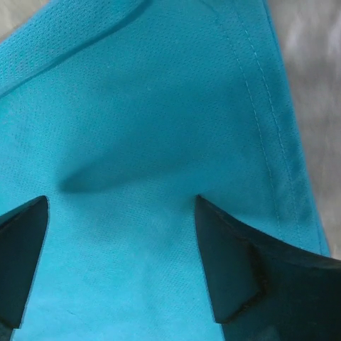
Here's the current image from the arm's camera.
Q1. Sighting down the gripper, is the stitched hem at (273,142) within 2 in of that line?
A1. No

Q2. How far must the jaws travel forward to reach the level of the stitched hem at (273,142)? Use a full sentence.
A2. The approach-axis offset between the TCP and the stitched hem at (273,142) is 0.4 in.

